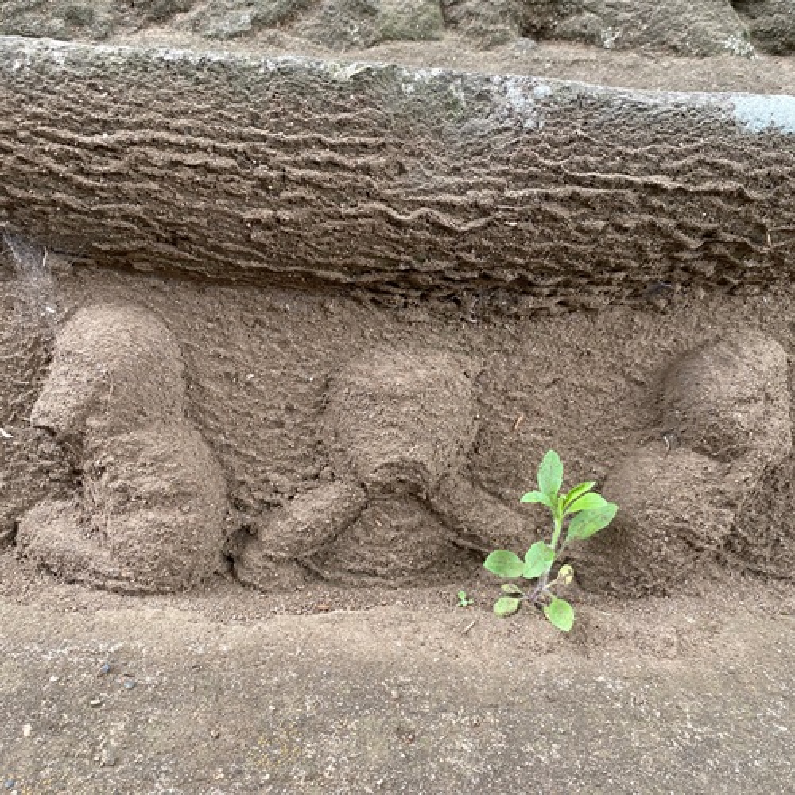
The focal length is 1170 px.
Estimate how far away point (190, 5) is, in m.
0.631
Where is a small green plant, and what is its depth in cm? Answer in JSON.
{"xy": [542, 554], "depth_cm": 56.0}
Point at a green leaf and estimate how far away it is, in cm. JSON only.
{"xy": [590, 522], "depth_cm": 56.8}
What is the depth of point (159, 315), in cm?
59.4
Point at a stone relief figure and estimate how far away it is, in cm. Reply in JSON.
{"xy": [387, 479], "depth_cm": 58.5}
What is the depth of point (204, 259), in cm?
57.4
